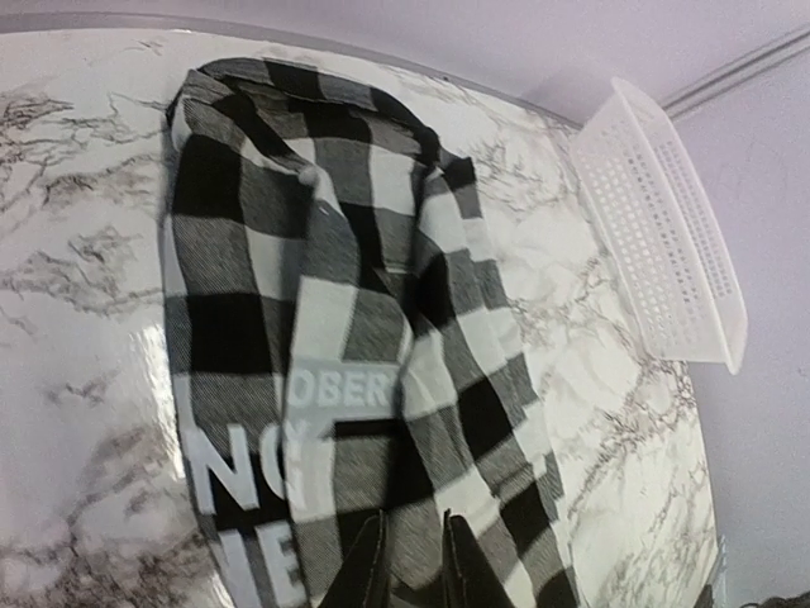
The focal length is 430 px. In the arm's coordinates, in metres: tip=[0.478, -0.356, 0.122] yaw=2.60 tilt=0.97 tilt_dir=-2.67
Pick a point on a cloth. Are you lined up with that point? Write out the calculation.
Cloth: at (349, 374)
Where the gripper would land if it went straight down: (284, 501)
Error right in the picture ≈ 0.028 m
Error up in the picture ≈ 0.058 m
Picture right, in the arm's axes = (cos(yaw), sin(yaw)) = (cos(2.60), sin(2.60)) = (-0.857, 0.516)
Picture up, in the arm's axes = (-sin(yaw), cos(yaw)) = (-0.516, -0.857)
Move = error right * picture right + error up * picture up = 0.028 * (-0.857, 0.516) + 0.058 * (-0.516, -0.857) = (-0.054, -0.035) m
Goal = tip + move = (0.478, -0.356) + (-0.054, -0.035) = (0.424, -0.391) m
Length of the move = sqrt((-0.054)^2 + (-0.035)^2) = 0.064 m
Lined up (within 0.02 m)? 0.064 >= 0.02, so no
